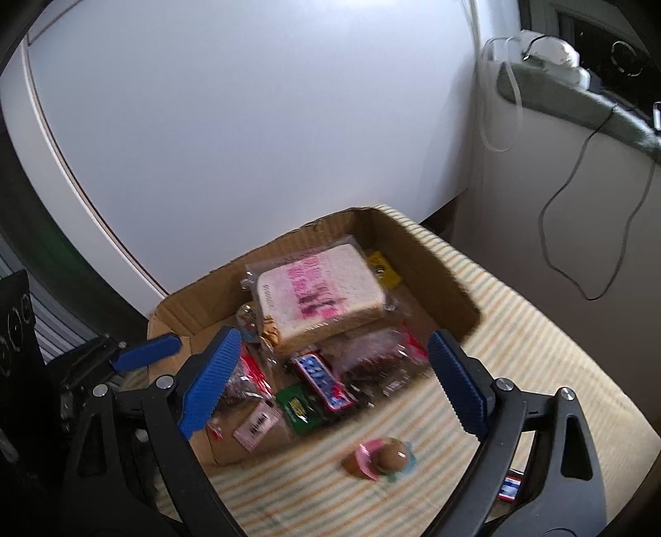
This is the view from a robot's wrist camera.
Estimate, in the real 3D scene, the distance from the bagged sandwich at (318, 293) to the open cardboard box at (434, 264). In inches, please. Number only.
3.9
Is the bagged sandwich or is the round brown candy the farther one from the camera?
bagged sandwich
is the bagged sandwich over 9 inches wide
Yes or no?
no
